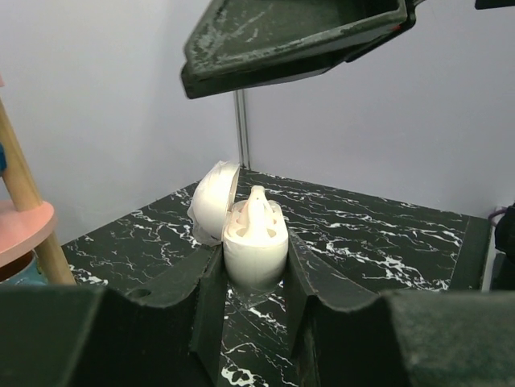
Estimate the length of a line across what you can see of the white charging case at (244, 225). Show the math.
True size ≈ 4.8 cm
Opposite edges: (212, 169), (277, 282)
Apparent size = √((277 − 212)² + (282 − 169)²) = 130 px
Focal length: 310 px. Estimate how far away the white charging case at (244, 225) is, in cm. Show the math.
Distance = focal length × true size / apparent size = 310 × 4.8 / 130 = 11.4 cm
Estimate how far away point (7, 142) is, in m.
0.367
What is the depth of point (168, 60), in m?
0.798
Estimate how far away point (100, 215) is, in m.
0.748
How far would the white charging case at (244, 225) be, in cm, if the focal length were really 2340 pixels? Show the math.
Distance = focal length × true size / apparent size = 2340 × 4.8 / 130 = 86.4 cm
